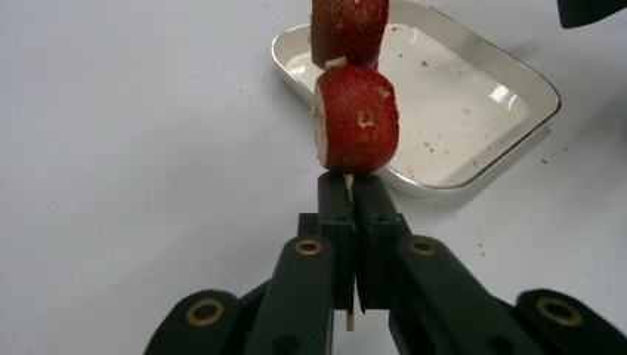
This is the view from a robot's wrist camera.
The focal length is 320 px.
I'd like to know the distance between the spot at pixel (104,51) and the spot at pixel (611,42). Measure in mm. Tell me briefly.
Around 426 millimetres.
Tell me: the spot at pixel (355,126) or the spot at pixel (167,222), which is nearer the camera? Answer in a sentence.
It looks like the spot at pixel (355,126) is nearer.
How far is the spot at pixel (355,126) to the spot at pixel (135,113)? Measure in mm. Answer in a sentence.
I get 156 millimetres.
Need depth of the spot at pixel (413,70) from the camera. Measure in mm. Answer in a sentence.
I'd estimate 230 millimetres.
Which is further off, the spot at pixel (135,113) or the spot at pixel (135,266)? Tell me briefly.
Probably the spot at pixel (135,113).
What's the camera depth reading for the spot at pixel (104,51)? Measure in mm. Tell me briefly.
Close to 210 millimetres.
